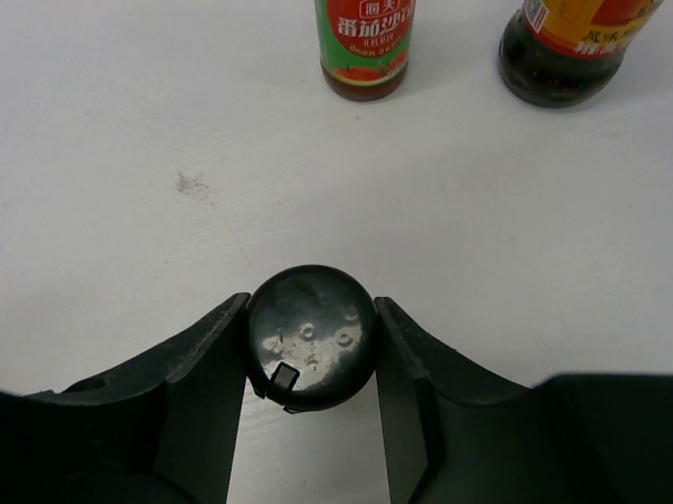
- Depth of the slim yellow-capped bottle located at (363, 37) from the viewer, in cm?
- 21.5cm
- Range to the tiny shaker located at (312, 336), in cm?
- 11.7cm
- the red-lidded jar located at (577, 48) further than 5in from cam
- yes
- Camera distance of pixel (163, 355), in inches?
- 3.6in
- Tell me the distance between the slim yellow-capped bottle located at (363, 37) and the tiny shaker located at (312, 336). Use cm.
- 16.4cm
